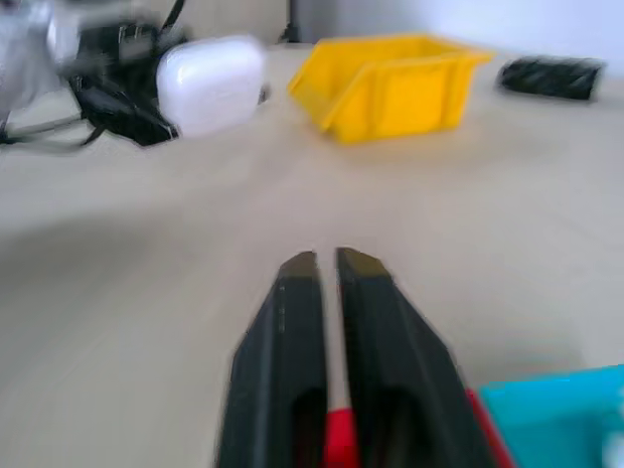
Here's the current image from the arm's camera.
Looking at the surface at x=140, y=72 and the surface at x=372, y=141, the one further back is the surface at x=372, y=141.
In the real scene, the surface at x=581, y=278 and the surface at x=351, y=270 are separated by 23.4 centimetres, point to point.
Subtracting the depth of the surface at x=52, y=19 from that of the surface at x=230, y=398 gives -17.0 centimetres.
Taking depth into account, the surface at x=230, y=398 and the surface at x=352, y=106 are 36.1 centimetres apart.
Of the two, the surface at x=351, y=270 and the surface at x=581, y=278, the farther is the surface at x=581, y=278.
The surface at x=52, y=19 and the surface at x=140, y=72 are 6.9 centimetres apart.
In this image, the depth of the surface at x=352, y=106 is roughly 38.6 centimetres.
